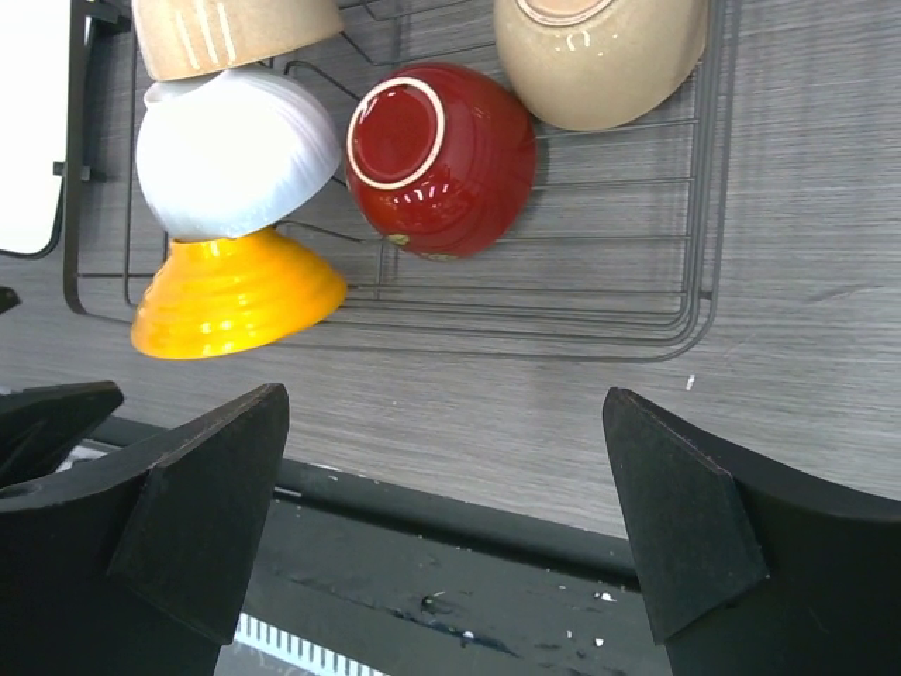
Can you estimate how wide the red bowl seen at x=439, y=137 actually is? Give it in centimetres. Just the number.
10.2
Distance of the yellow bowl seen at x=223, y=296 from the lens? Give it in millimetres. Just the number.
281
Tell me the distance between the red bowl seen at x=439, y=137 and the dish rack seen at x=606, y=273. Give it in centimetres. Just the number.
12.4
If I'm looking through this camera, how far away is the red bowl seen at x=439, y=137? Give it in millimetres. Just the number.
273
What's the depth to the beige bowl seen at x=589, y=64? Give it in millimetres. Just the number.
257
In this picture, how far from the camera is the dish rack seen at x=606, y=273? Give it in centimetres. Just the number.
32.2
